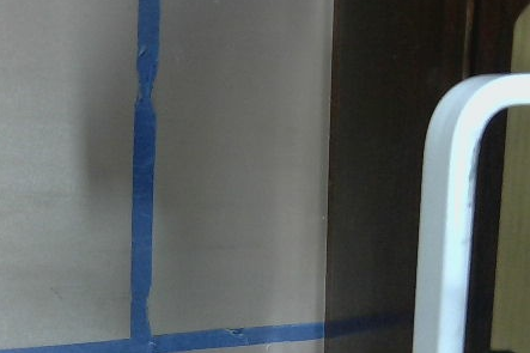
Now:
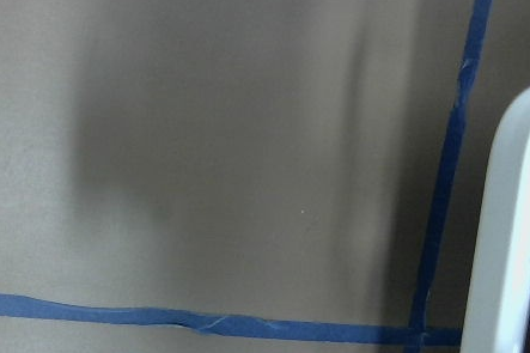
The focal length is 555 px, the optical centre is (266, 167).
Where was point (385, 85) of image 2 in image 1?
[47, 86]
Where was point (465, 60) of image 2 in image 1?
[141, 46]
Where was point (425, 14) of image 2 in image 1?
[80, 3]
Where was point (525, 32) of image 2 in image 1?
[210, 8]
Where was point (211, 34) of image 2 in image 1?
out of view
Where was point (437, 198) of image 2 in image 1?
[138, 198]
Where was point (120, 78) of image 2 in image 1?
out of view
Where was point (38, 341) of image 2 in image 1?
out of view
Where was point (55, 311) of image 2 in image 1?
out of view
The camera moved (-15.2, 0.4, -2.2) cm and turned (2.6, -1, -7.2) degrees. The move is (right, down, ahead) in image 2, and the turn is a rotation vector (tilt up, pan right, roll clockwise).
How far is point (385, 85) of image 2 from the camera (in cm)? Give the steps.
In image 1: (47, 86)
Lens distortion: small
Without the rotation = (47, 86) rotated by (-2.6, 1, 7.2) degrees = (70, 86)
Disparity in x = 70 − 385 = -315 px
Pixels from centre = 70 − 266 = -196 px
Depth = (focal length × move right − pixels from centre × move ahead) ÷ disparity = (555 × (-15.2) − (-196) × (-2.2)) ÷ (-315) = (-8436 − 431.2) ÷ (-315) = -8867.2 ÷ (-315) = 28.1 cm
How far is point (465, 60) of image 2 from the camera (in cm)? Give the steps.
In image 1: (141, 46)
Lens distortion: small
Without the rotation = (141, 46) rotated by (-2.6, 1, 7.2) degrees = (167, 59)
Disparity in x = 167 − 465 = -298 px
Pixels from centre = 167 − 266 = -99 px
Depth = (focal length × move right − pixels from centre × move ahead) ÷ disparity = (555 × (-15.2) − (-99) × (-2.2)) ÷ (-298) = (-8436 − 217.8) ÷ (-298) = -8653.8 ÷ (-298) = 29.0 cm
